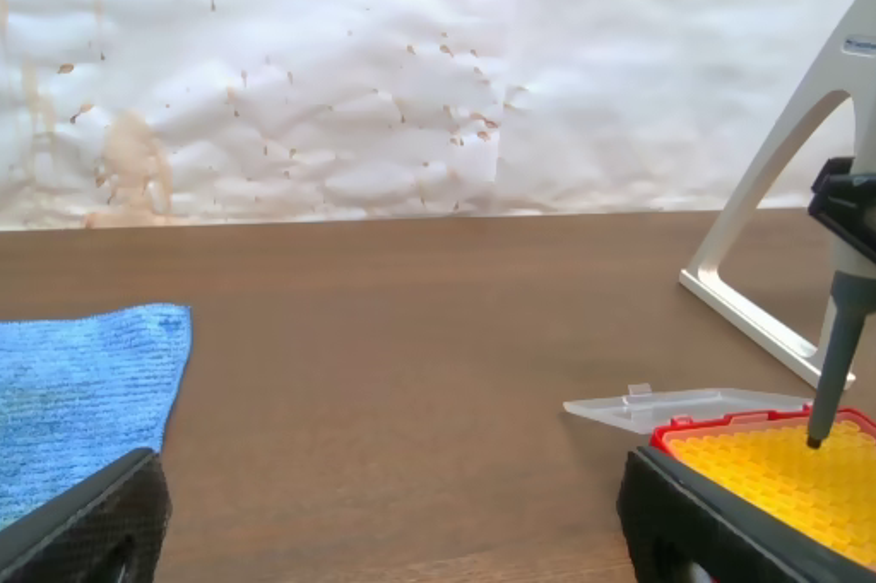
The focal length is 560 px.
Between saying the pipette seen at 858,293 is on the photo's right and saying it is on the photo's left, which is the mistake, the second or the first? Answer: the second
In an image editor, if I drag the pipette seen at 858,293 horizontally until it overlaps the gripper, which direction, left or right, do I drag? Answer: left
